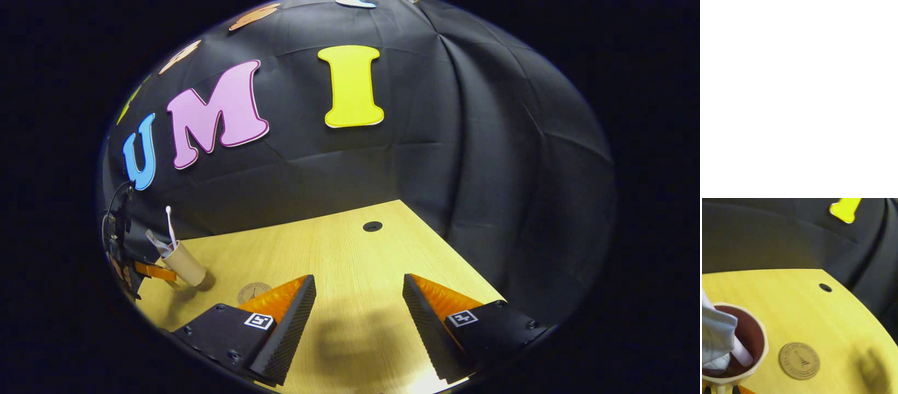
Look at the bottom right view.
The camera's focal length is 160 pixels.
[INFO] front-most of the spot at pixel 774,324, the coaster located at 798,361: the coaster located at 798,361
[INFO] the spot at pixel 761,284 distance from lens: 429 mm
[INFO] est. distance the spot at pixel 784,384 to the coaster located at 798,361: 61 mm
[INFO] camera depth of the spot at pixel 784,384: 225 mm
